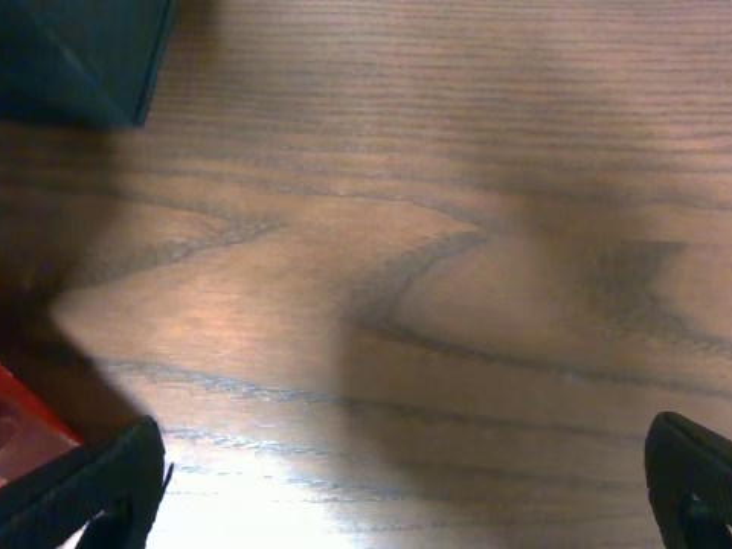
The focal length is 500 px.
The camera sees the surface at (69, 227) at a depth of 20.3 cm.
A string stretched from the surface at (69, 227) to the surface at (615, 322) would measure 21.5 cm.
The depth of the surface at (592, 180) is 19.5 cm.
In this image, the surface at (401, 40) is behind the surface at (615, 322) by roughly 4.0 cm.
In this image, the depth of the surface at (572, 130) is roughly 20.2 cm.
